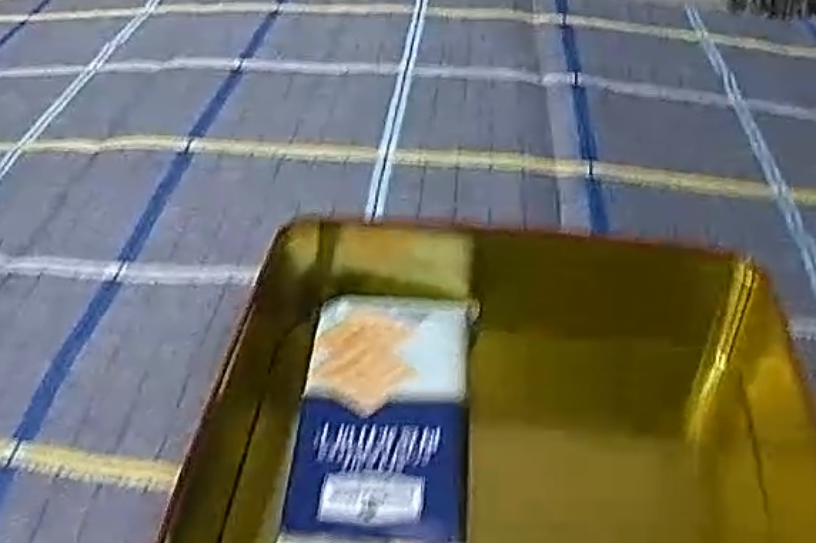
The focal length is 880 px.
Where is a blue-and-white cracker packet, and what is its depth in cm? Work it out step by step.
Position in the image: (374, 500)
Edge pixels: (296, 444), (465, 458)
Span in pixels = sqrt((465 - 296)**2 + (458 - 444)**2) = 170 px
Actual span ~ 5.2 cm
Depth = focal length * actual span / span in pixels = 880 * 5.2 / 170 = 26.9 cm
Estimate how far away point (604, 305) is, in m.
0.306
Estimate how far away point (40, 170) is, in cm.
45.1
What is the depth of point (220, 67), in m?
0.530
